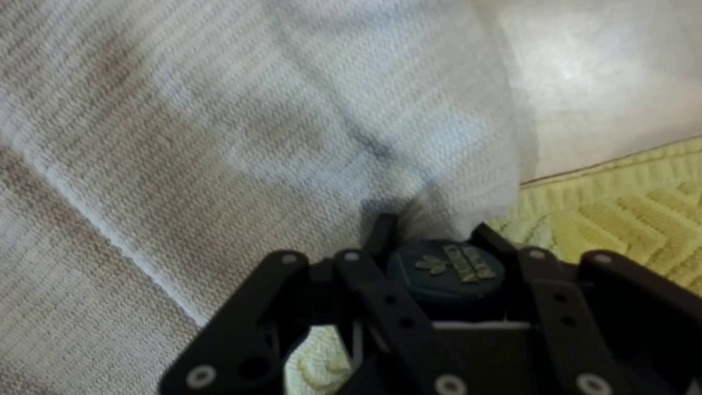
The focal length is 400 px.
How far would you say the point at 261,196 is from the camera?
0.575 feet

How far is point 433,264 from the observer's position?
0.142m

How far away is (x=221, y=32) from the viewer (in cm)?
16.4

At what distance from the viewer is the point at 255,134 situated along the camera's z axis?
171 millimetres

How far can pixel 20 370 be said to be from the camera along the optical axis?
18.2cm

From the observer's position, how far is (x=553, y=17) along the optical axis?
0.536 ft

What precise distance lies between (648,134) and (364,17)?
0.129 meters

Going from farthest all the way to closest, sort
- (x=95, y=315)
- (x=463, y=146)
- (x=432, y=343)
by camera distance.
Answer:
1. (x=95, y=315)
2. (x=463, y=146)
3. (x=432, y=343)

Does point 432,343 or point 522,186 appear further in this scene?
point 522,186

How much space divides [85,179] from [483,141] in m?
0.166

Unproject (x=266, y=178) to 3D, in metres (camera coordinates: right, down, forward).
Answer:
(-0.037, -0.009, 0.174)

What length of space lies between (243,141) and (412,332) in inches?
4.63

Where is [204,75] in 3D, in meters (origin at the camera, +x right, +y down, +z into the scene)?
(-0.062, -0.051, 0.167)

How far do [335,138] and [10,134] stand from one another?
136 mm

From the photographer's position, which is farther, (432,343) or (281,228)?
(281,228)

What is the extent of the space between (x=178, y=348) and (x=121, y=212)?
0.067 metres

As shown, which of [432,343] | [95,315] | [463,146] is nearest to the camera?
[432,343]

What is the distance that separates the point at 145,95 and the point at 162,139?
19 millimetres

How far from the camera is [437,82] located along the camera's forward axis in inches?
6.16

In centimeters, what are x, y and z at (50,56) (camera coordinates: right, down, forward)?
(-12.4, -5.8, 16.4)

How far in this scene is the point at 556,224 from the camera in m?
0.181

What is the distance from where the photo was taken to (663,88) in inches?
6.57

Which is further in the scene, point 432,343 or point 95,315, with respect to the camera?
point 95,315
